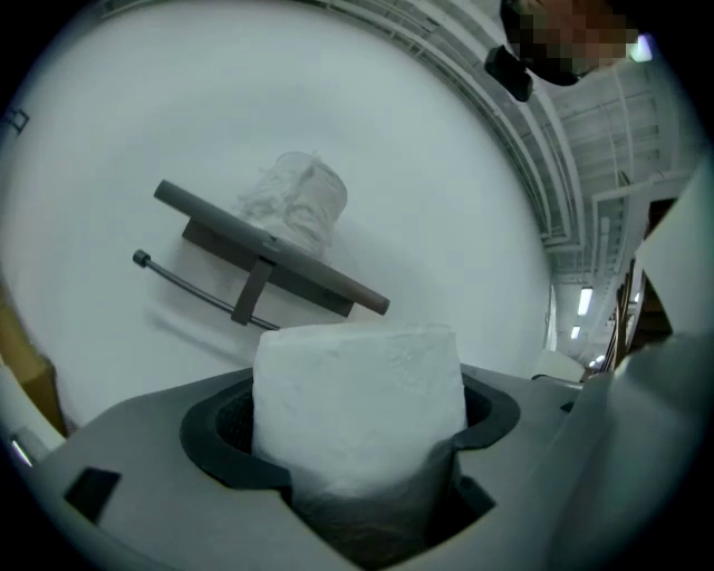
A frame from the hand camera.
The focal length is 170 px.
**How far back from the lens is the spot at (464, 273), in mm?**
432mm.

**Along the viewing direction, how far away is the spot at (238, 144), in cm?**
19.8cm.

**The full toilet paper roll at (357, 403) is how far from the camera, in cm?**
5.8cm.

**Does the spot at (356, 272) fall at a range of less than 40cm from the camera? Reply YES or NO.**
YES.

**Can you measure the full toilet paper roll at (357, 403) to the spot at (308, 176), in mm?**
182mm.

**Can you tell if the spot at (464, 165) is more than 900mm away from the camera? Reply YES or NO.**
NO.

